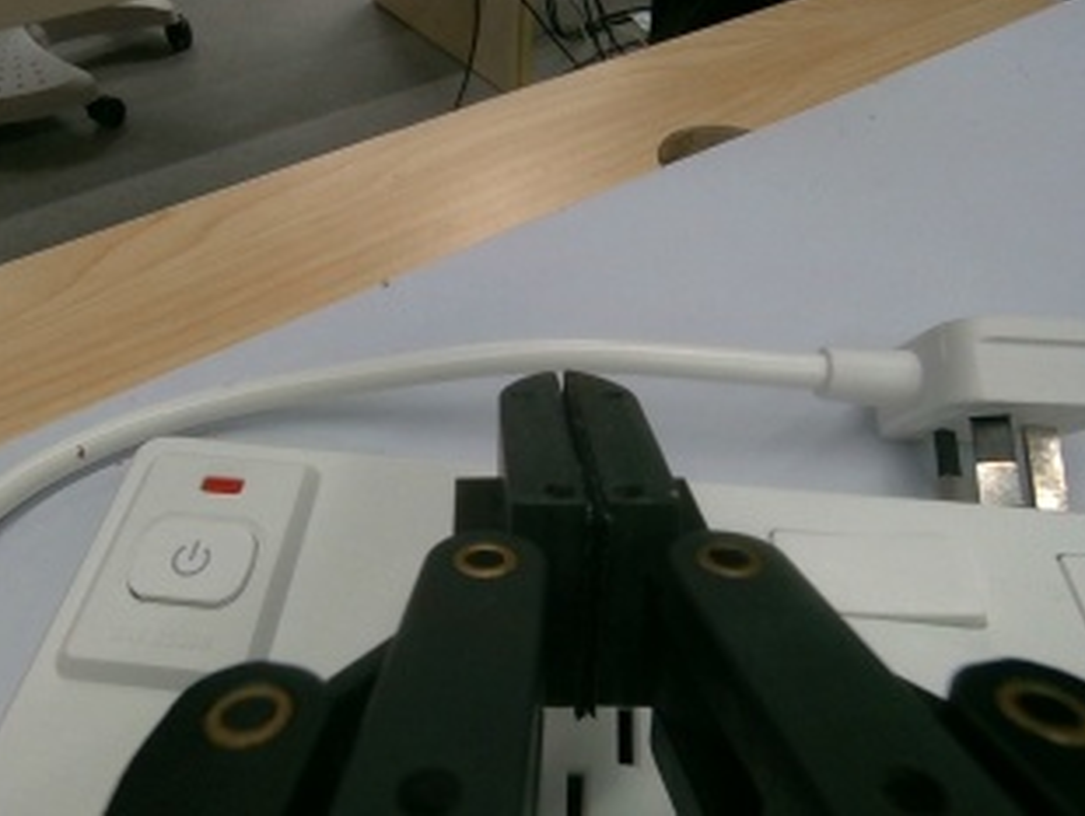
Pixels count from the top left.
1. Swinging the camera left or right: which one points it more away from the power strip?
Right
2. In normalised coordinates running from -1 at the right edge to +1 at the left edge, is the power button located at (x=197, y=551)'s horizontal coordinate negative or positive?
Positive
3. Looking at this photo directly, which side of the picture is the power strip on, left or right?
Left
